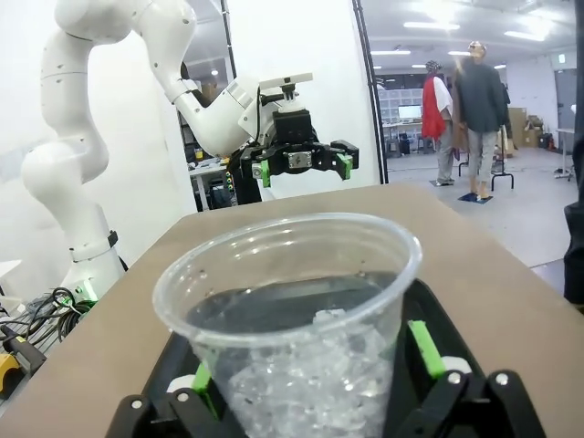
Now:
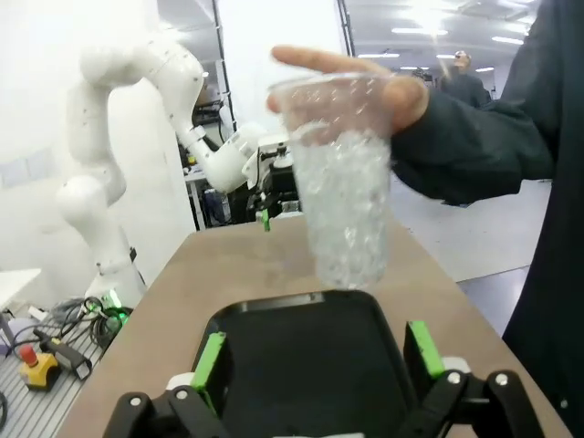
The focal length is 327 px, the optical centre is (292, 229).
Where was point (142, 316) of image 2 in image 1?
[106, 308]
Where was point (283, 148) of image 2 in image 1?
[290, 86]
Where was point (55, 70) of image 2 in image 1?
hidden
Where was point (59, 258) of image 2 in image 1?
[56, 255]
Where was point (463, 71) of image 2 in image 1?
[478, 61]
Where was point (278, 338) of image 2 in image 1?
hidden
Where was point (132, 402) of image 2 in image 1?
on the gripper
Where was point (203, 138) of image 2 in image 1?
[193, 92]
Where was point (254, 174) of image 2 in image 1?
[253, 125]
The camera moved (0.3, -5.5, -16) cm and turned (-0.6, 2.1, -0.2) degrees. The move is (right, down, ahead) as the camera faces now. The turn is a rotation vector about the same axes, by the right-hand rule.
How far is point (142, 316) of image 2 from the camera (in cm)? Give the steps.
Match in image 1: (106, 308)
Lens distortion: too large to triangulate
Estimated depth ≈ 54.7 cm
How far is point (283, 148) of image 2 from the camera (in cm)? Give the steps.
Match in image 1: (290, 86)
Lens distortion: too large to triangulate
Estimated depth ≈ 57.7 cm
